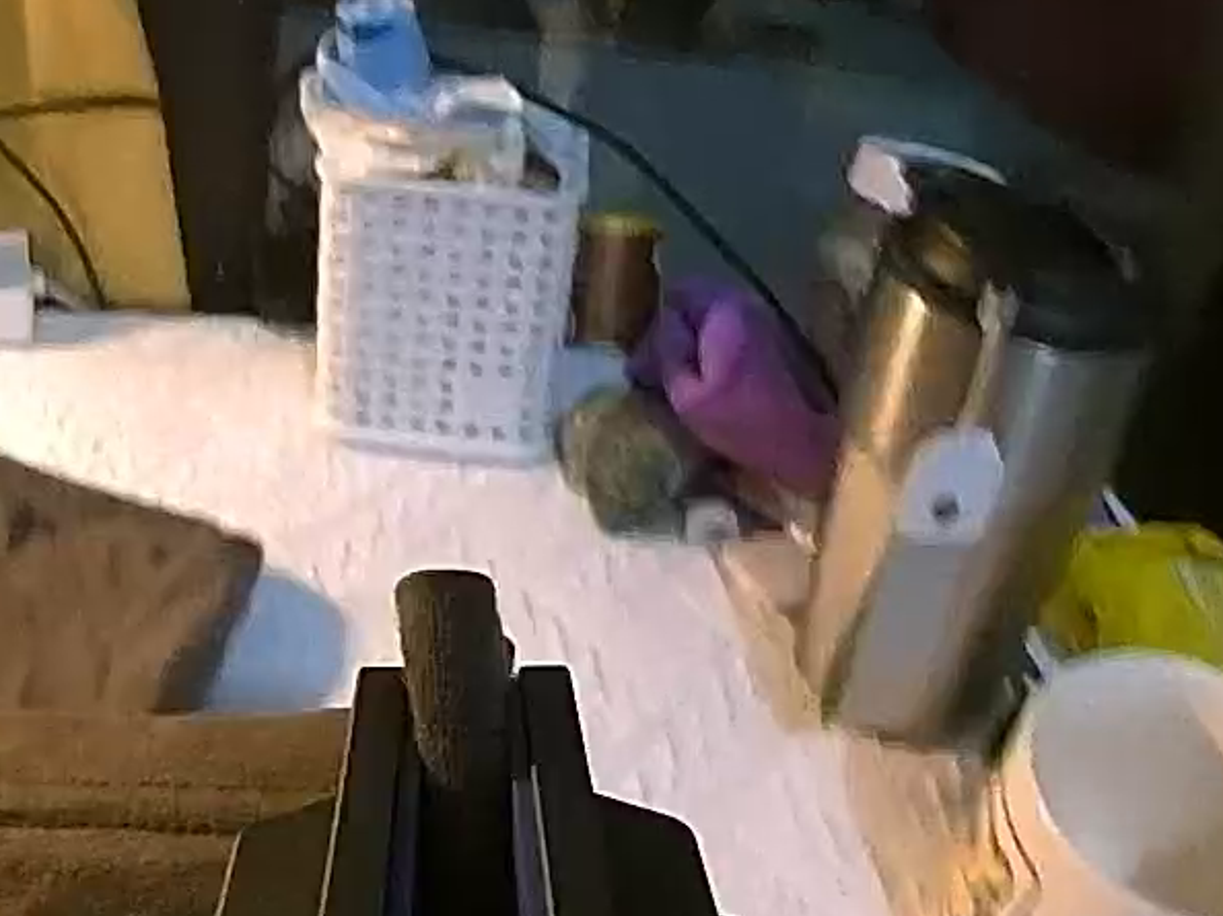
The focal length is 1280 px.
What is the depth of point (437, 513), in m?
0.469
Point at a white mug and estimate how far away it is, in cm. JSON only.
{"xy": [1170, 832], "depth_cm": 29.1}
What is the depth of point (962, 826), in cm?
34.7
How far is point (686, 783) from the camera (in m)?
0.360
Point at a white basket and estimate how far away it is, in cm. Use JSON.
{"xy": [439, 274], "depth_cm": 46.4}
